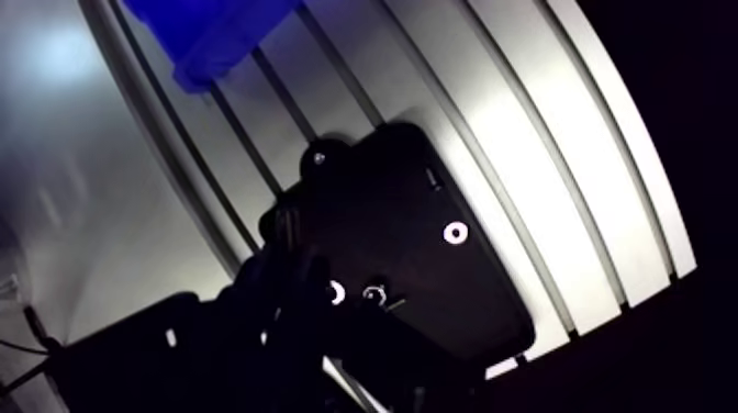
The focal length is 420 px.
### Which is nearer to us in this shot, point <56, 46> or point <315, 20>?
point <315, 20>

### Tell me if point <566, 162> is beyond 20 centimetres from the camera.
yes

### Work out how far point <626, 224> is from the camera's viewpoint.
27.7 centimetres

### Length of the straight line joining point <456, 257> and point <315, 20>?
21.2 centimetres

